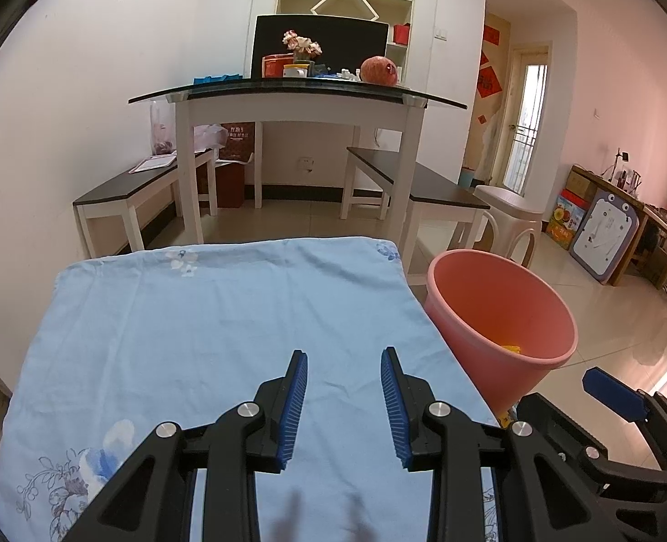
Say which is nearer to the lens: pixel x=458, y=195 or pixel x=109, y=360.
pixel x=109, y=360

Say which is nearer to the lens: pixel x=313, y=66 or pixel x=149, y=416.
pixel x=149, y=416

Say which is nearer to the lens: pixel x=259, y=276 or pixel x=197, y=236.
pixel x=259, y=276

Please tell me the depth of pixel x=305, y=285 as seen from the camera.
roughly 34.0 cm

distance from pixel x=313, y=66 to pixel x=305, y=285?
roughly 96.2 cm

